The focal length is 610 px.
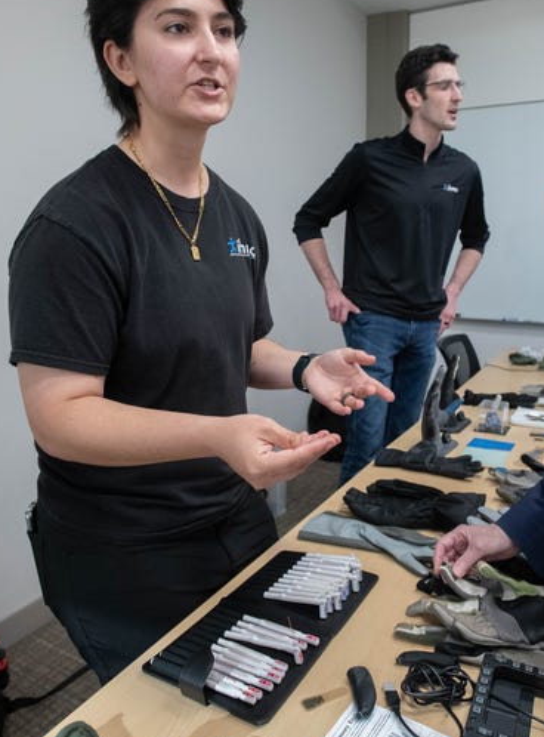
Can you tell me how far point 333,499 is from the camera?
4.64ft

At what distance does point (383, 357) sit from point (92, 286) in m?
1.74

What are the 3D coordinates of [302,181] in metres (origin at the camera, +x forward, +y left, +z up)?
(3.59, -0.18, 1.12)

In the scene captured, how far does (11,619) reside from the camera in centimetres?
213

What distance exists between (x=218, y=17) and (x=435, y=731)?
1099 mm

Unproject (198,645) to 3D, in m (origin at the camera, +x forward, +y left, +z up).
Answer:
(0.88, 0.10, -0.40)

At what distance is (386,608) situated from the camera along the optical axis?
1.00 meters

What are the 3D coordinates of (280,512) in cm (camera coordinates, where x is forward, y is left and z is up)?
(308, -4, -73)

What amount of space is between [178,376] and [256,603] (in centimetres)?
38

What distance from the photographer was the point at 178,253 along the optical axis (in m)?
1.00

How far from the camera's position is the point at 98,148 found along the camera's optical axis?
227 centimetres

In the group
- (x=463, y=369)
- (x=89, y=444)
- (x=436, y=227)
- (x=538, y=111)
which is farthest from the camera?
(x=538, y=111)

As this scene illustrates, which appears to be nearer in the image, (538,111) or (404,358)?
(404,358)

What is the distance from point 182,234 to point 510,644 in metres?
0.81

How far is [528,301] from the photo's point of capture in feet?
13.2

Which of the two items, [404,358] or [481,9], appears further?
[481,9]

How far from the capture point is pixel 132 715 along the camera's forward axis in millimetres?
783

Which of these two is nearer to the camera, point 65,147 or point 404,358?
point 65,147

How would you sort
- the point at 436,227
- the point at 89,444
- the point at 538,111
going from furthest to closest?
the point at 538,111, the point at 436,227, the point at 89,444

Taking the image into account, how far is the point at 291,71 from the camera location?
11.0 ft

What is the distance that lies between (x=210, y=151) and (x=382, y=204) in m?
0.88

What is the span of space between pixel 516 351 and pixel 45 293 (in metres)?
2.78

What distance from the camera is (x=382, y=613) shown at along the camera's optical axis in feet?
3.24
